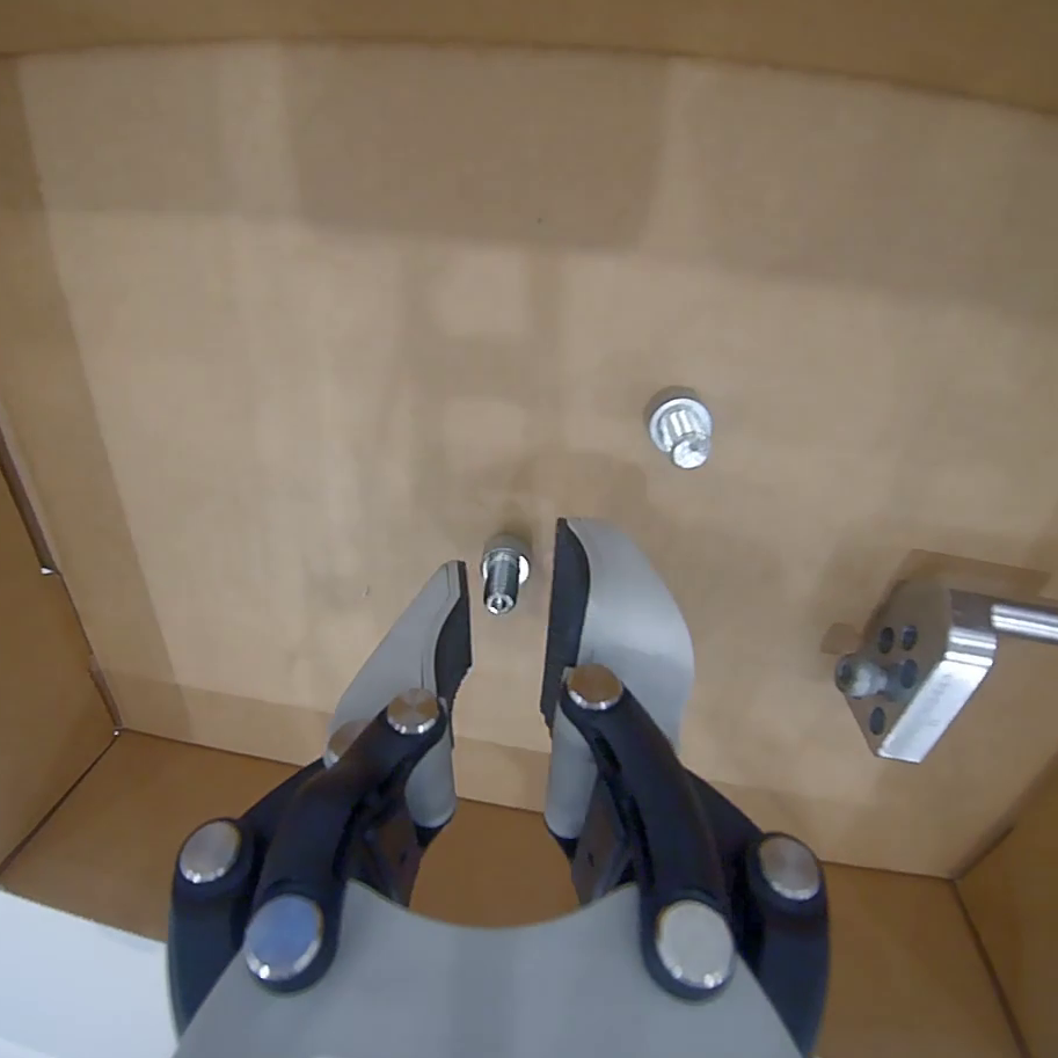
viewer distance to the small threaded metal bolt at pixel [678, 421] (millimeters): 109
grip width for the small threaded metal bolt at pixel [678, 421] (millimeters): 12
